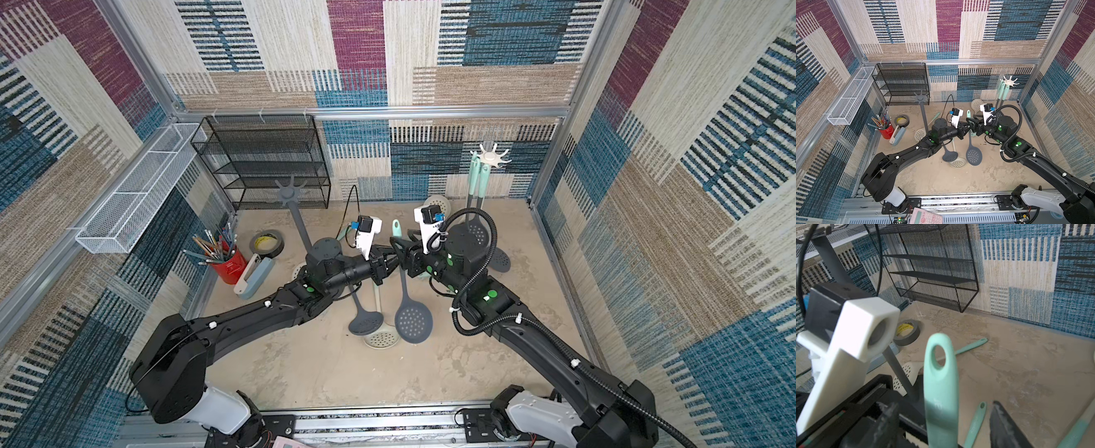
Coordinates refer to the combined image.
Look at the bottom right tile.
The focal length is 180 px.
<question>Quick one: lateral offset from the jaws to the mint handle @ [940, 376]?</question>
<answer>left 0.003 m</answer>
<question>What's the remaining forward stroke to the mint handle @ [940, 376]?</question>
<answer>roughly 0.015 m</answer>
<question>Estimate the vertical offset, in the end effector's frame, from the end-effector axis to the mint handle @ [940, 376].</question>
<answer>up 0.011 m</answer>
